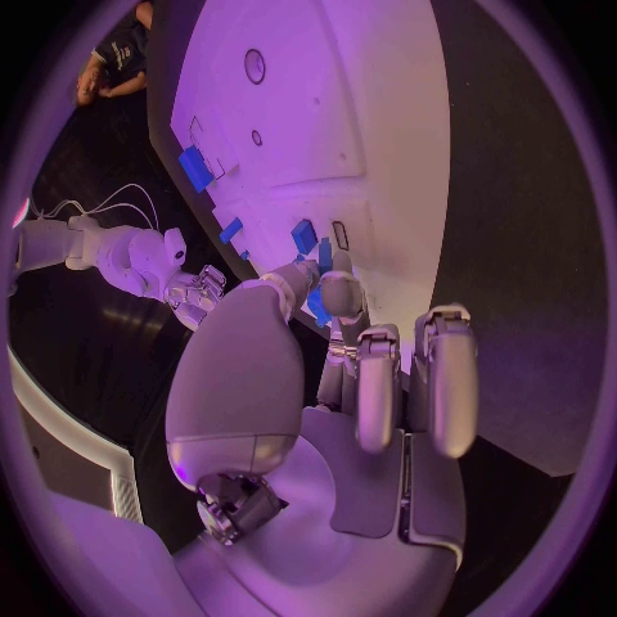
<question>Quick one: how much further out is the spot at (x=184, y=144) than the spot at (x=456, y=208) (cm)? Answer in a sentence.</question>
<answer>How much farther the spot at (x=184, y=144) is than the spot at (x=456, y=208) from the camera: 13.3 centimetres.</answer>
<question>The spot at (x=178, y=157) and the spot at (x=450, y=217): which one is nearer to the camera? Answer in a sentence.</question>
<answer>When the spot at (x=178, y=157) and the spot at (x=450, y=217) are compared by distance to the camera, the closer is the spot at (x=450, y=217).</answer>
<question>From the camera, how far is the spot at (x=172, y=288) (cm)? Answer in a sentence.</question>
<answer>Along the camera's viewing axis, the spot at (x=172, y=288) is 26.4 centimetres out.</answer>
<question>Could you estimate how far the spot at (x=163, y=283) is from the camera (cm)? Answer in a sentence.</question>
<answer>From where the picture was taken, the spot at (x=163, y=283) is about 26.5 centimetres away.</answer>
